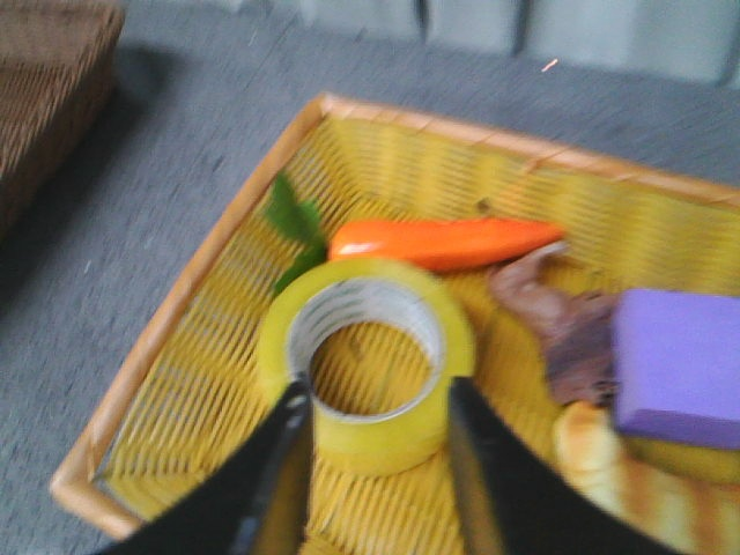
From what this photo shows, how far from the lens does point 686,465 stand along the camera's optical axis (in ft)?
0.91

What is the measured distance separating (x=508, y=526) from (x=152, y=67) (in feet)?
1.77

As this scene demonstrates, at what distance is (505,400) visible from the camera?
316mm

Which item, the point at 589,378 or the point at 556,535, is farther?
the point at 589,378

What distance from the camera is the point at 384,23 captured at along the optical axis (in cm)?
49.2

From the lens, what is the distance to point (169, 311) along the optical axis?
29.7 centimetres

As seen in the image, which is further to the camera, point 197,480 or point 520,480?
point 197,480

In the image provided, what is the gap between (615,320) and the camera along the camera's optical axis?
299mm

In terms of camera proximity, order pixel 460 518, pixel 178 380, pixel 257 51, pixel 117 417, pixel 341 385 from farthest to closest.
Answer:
pixel 257 51 → pixel 341 385 → pixel 178 380 → pixel 117 417 → pixel 460 518

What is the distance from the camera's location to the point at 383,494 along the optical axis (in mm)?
296

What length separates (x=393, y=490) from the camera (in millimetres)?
296

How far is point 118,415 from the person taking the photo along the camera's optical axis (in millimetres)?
275

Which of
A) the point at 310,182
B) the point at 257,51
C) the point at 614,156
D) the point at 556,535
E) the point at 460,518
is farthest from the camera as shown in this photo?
the point at 257,51

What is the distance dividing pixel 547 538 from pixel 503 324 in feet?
0.93

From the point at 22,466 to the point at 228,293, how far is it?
0.505 ft

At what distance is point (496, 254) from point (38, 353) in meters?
0.29

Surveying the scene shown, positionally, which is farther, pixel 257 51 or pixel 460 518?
pixel 257 51

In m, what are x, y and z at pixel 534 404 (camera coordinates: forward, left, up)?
(0.313, -0.088, -0.076)

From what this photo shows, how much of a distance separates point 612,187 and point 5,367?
38.4cm

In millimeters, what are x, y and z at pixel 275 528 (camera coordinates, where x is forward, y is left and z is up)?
(76, 13, -35)

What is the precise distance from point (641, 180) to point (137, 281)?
322 millimetres

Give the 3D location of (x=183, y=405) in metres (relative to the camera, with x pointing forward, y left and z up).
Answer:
(0.300, 0.101, -0.074)

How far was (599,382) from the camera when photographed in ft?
0.95
